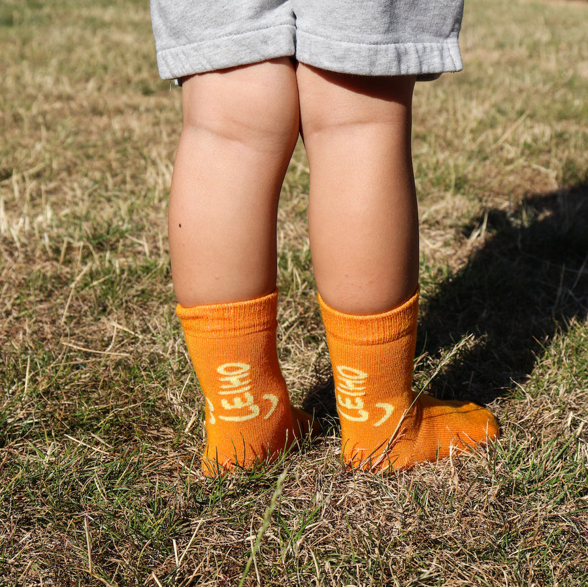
teleop here, will the orange sock @ 241,382 fit between the pads at 10 cm open? Return a boolean.

True

What would a ruler say the ribbed sock cuff @ 230,317 is, lengthwise?

6.8 cm

Camera-to-orange sock @ 241,382 range?

69.6 cm

Where along the depth axis is the shorts cuff @ 379,57, counting from the camera?

60.8 cm

